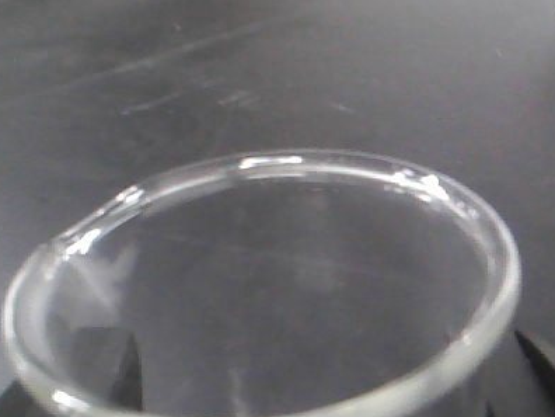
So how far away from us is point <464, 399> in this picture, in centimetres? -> Around 8.0 centimetres
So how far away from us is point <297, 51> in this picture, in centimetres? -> Around 42.2 centimetres
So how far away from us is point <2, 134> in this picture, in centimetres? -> Around 36.8 centimetres
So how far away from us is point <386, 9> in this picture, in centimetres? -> Around 47.3 centimetres
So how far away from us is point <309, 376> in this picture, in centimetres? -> Around 12.1 centimetres
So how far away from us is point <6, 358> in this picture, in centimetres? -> Around 20.8 centimetres
